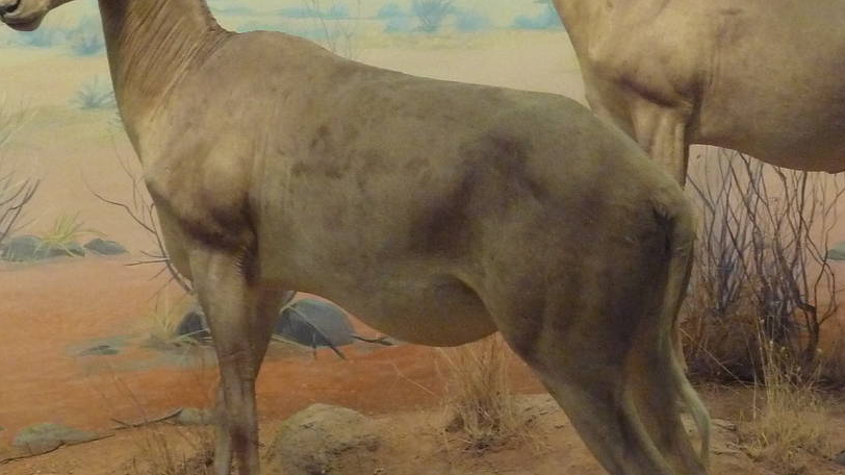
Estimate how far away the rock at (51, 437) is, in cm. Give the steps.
Edges: (13, 451), (95, 431)
Actual span ~ 19.8 cm
Span in pixels = sqrt((95 - 13)**2 + (451 - 431)**2) = 84 px
Focal length ~ 1920 px
Distance = focal length * actual span / span in pixels = 1920 * 19.8 / 84 = 452.6 cm
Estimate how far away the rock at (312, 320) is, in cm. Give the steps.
Edges: (278, 316), (359, 340)
Actual span ~ 23.7 cm
Span in pixels = sqrt((359 - 278)**2 + (340 - 316)**2) = 84 px
Distance = focal length * actual span / span in pixels = 1920 * 23.7 / 84 = 541.7 cm
